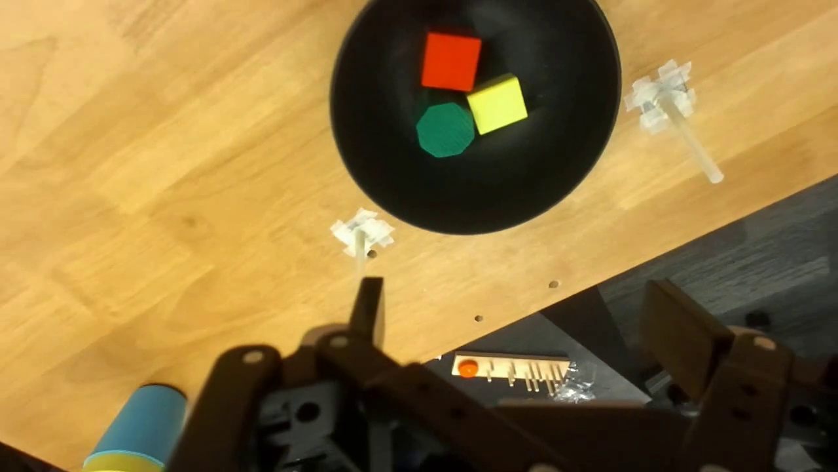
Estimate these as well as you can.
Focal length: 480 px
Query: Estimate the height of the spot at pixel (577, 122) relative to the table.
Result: 33 mm
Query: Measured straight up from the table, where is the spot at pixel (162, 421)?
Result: 43 mm
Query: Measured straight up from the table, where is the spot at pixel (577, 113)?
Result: 30 mm
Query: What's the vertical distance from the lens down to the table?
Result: 334 mm
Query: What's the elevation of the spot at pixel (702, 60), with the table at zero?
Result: 0 mm
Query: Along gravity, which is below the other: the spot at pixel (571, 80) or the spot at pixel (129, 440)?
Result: The spot at pixel (571, 80)
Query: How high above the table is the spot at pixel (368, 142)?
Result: 25 mm
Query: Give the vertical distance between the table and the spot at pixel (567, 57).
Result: 21 mm
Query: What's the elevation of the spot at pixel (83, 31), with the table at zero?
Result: 0 mm
